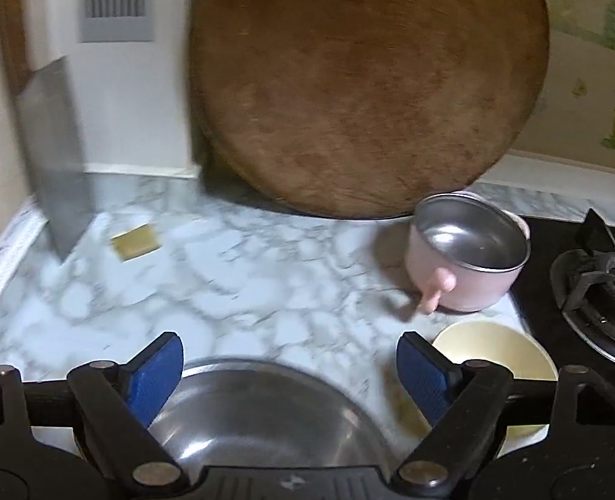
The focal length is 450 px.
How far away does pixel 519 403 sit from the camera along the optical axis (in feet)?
0.290

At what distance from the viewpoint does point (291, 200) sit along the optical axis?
0.526m

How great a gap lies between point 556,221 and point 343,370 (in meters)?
0.432

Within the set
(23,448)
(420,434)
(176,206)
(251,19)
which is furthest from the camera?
(176,206)

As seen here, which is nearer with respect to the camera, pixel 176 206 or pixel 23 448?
pixel 23 448

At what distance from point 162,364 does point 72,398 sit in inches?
1.48

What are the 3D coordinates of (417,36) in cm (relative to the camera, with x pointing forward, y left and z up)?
(40.7, -11.1, 21.0)

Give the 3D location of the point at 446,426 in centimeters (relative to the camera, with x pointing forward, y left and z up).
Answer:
(7.4, -2.5, -3.1)

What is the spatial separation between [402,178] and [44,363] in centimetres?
42.9

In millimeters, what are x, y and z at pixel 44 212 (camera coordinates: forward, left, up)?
(400, 262, 35)

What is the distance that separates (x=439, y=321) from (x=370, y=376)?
0.346 feet

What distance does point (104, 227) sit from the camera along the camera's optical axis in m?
0.493

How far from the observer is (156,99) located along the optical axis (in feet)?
1.445

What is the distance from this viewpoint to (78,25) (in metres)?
0.379

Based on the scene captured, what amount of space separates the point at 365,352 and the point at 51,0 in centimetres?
46.5

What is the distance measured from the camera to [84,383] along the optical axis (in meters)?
0.086

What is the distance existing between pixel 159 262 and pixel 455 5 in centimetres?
40.2

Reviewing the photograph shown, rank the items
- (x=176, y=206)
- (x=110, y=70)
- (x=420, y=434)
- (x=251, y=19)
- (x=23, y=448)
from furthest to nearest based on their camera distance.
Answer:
(x=176, y=206) > (x=110, y=70) > (x=251, y=19) > (x=420, y=434) > (x=23, y=448)

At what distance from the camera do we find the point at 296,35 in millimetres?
393

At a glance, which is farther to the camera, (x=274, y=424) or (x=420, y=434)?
(x=420, y=434)

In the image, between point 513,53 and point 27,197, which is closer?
point 27,197

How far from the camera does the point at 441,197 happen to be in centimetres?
48.5

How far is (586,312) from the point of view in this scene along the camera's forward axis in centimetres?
44.3
